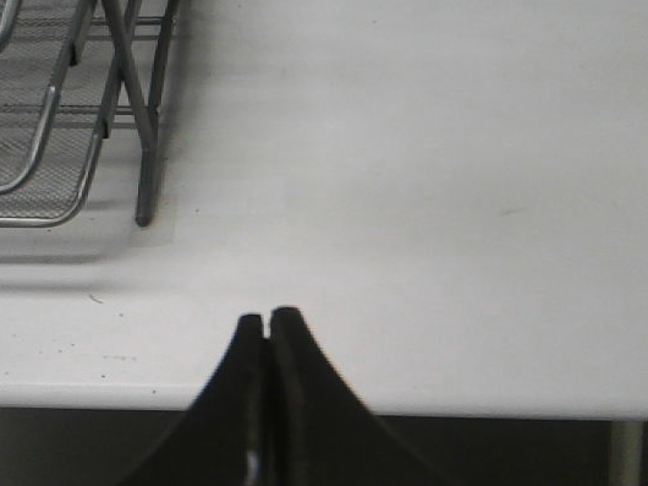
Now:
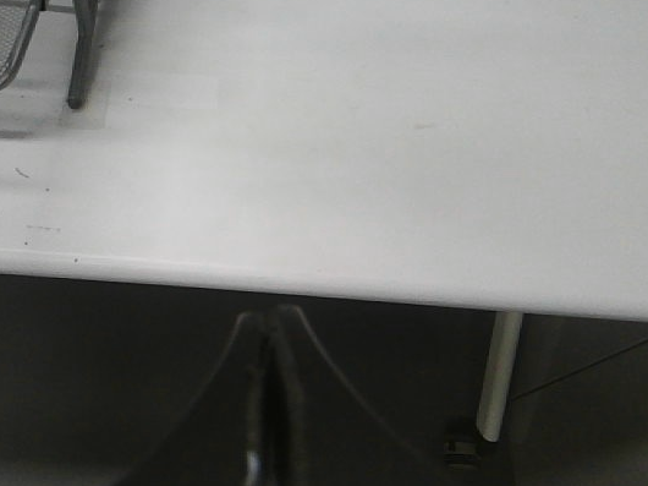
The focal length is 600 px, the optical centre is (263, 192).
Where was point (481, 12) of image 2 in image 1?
[555, 81]
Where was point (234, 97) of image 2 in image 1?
[302, 198]
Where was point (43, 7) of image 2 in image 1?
[106, 134]
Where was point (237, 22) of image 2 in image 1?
[298, 119]
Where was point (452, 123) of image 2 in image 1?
[542, 204]
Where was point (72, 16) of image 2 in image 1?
[135, 132]
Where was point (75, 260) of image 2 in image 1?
[152, 391]
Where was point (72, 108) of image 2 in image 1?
[141, 226]
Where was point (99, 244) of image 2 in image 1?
[176, 371]
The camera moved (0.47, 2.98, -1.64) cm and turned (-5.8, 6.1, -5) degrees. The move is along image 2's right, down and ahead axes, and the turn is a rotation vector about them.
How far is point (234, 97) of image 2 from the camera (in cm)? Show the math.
Same point in image 1: (302, 198)
Lens distortion: small
Without the rotation = (302, 198) rotated by (5.8, -6.1, 5) degrees = (240, 138)
Disparity in y = 138 - 97 = 41 px
Pixels from centre = 138 - 192 = -54 px
Depth = (focal length * move down - pixels from centre * move ahead) / disparity = (600 * 2.98 - (-54) * (-1.64)) / 41 = (1788 - 88.56) / 41 = 1699.44 / 41 = 41.4 cm
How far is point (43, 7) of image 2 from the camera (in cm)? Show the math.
Same point in image 1: (106, 134)
Lens distortion: small
Without the rotation = (106, 134) rotated by (5.8, -6.1, 5) degrees = (41, 52)
Disparity in y = 52 - 7 = 45 px
Pixels from centre = 52 - 192 = -140 px
Depth = (focal length * move down - pixels from centre * move ahead) / disparity = (600 * 2.98 - (-140) * (-1.64)) / 45 = (1788 - 229.6) / 45 = 1558.4 / 45 = 34.6 cm
